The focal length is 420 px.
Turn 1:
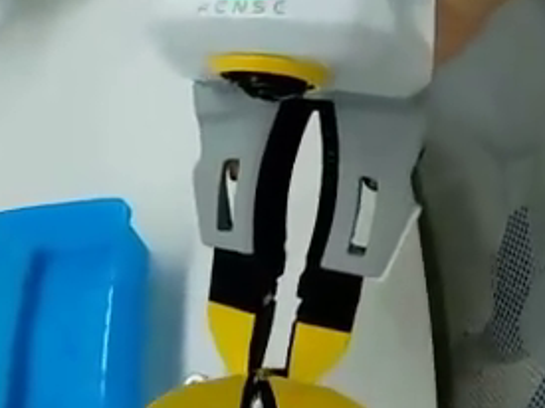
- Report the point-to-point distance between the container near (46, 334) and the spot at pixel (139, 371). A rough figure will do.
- About 79 mm
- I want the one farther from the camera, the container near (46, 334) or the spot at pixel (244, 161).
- The container near (46, 334)
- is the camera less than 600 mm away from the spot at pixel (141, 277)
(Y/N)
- Y
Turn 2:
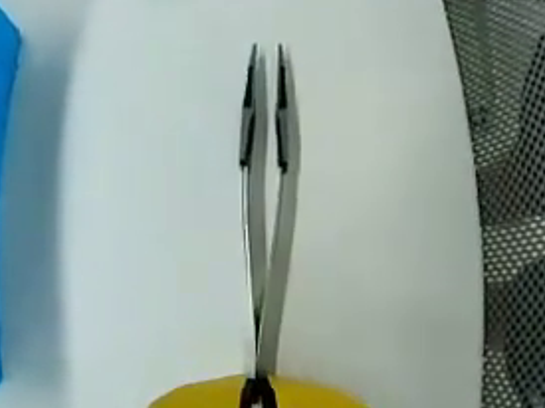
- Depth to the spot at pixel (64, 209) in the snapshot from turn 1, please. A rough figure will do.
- About 249 mm
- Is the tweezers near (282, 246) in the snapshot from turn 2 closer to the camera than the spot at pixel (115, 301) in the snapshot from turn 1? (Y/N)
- Y
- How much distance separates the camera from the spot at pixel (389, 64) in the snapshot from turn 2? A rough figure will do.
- About 145 mm
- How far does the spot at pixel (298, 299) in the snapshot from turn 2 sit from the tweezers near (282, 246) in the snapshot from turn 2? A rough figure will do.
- About 18 mm
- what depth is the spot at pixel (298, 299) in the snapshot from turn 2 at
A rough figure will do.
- About 131 mm
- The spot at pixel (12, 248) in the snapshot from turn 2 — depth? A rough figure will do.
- About 136 mm
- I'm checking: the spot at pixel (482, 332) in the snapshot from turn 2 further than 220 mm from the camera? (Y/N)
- N
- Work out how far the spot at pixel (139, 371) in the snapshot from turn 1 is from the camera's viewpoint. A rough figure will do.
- About 235 mm
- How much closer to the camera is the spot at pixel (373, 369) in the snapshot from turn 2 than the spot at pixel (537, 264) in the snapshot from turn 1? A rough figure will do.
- 96 mm
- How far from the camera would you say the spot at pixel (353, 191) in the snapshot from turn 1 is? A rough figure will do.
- About 136 mm
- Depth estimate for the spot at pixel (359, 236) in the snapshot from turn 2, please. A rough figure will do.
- About 134 mm
